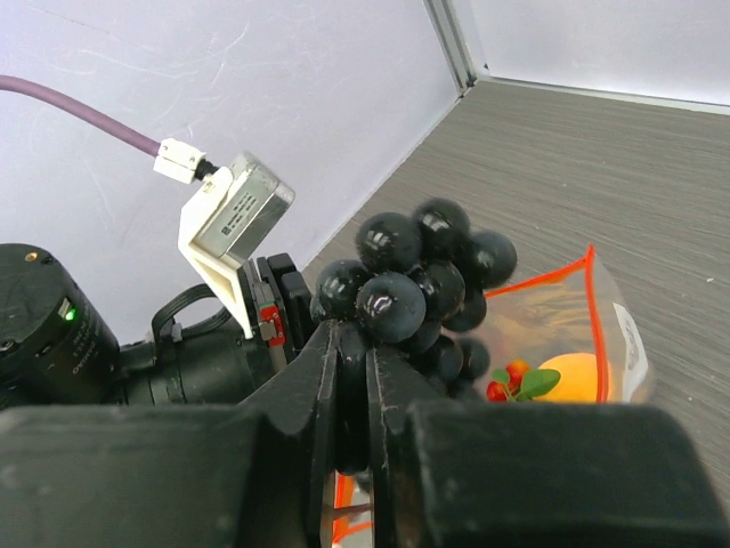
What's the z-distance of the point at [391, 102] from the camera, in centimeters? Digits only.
75.9
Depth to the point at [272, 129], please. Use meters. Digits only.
0.654
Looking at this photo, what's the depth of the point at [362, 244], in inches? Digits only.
4.9
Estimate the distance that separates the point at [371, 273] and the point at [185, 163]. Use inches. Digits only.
4.9
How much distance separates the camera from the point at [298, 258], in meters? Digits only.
0.754
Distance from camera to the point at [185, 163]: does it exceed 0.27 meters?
nope
